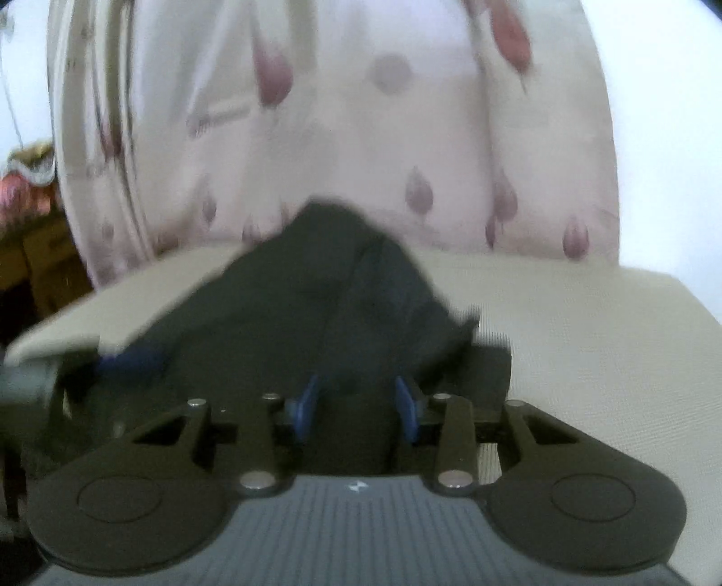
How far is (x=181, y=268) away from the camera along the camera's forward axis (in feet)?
2.23

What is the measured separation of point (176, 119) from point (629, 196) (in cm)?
98.7

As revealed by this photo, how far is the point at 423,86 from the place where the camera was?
1.620 ft

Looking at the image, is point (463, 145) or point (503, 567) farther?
point (463, 145)

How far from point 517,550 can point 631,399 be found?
320 mm

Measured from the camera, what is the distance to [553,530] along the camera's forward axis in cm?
3.9

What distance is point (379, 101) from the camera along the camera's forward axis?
1.735 feet

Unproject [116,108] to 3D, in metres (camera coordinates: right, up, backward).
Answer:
(-0.649, 0.520, -0.635)

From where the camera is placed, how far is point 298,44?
472 millimetres

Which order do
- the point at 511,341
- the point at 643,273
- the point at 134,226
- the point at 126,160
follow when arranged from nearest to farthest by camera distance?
1. the point at 511,341
2. the point at 643,273
3. the point at 126,160
4. the point at 134,226

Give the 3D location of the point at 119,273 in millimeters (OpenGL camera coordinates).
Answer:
(-867, 98, -1021)

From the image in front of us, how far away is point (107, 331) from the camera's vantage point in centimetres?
45.5

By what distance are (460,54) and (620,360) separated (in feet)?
1.70

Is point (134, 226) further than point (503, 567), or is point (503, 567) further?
point (134, 226)

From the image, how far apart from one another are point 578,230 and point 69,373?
0.71 metres

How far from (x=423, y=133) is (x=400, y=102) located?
2.78 inches

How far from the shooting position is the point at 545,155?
1.498ft

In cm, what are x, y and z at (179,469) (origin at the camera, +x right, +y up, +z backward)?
(-3.4, -3.3, -5.3)

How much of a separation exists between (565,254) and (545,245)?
4.5cm

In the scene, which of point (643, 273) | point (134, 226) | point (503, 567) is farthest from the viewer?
point (134, 226)

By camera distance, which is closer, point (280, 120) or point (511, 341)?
point (511, 341)

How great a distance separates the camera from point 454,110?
49.9cm

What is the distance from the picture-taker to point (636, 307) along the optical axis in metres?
0.37
